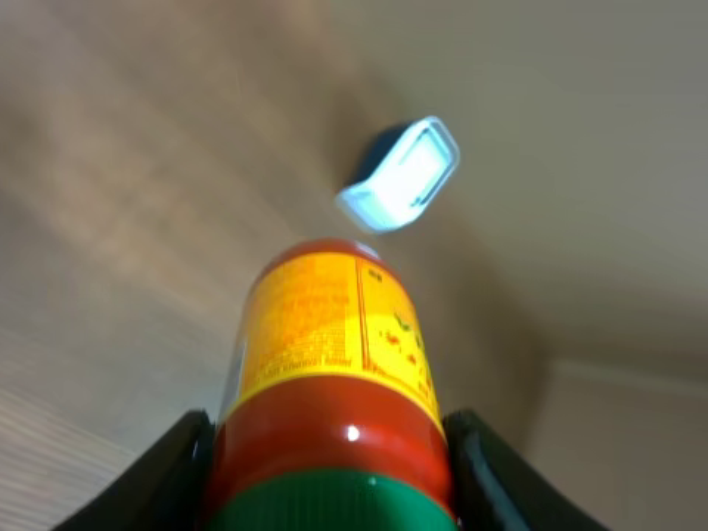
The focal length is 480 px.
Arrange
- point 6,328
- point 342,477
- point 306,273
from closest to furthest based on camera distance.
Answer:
point 342,477, point 306,273, point 6,328

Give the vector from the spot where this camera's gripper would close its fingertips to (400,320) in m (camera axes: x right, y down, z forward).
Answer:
(0.015, -0.023, 0.004)

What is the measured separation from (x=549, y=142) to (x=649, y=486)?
0.654 metres

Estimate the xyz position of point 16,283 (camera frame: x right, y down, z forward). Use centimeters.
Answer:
(-25.6, 1.4, 34.9)

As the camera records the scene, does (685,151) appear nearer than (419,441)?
No

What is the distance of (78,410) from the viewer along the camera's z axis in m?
0.381

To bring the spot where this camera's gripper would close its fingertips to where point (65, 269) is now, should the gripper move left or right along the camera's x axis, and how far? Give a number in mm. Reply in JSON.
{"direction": "left", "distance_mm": 227}

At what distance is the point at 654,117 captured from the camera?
51.5cm

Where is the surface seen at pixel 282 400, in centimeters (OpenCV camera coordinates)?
(-1.1, 2.2, 7.6)

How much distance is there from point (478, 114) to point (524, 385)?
59.6 centimetres

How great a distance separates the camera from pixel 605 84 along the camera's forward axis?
507 millimetres

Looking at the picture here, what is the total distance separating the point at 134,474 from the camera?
6.3cm

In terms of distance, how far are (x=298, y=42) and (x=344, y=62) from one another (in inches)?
2.89

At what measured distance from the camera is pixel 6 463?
1.130ft

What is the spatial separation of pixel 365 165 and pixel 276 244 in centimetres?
16.7

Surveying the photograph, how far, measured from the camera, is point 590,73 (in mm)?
502

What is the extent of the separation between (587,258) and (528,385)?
1.107 ft

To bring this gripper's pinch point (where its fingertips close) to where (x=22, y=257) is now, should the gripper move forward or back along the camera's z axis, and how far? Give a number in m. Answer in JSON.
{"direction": "forward", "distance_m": 0.256}

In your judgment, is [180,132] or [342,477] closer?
[342,477]

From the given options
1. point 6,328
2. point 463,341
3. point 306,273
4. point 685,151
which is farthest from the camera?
point 463,341

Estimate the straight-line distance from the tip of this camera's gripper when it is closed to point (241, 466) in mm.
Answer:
28

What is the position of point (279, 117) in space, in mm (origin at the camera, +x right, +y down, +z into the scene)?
(-83, -164, 525)

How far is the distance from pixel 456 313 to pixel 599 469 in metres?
0.442

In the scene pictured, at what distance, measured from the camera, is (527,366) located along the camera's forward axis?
98.0cm

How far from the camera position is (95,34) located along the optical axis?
1.270 ft

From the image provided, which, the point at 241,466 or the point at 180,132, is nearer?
the point at 241,466

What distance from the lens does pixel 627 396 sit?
0.967m
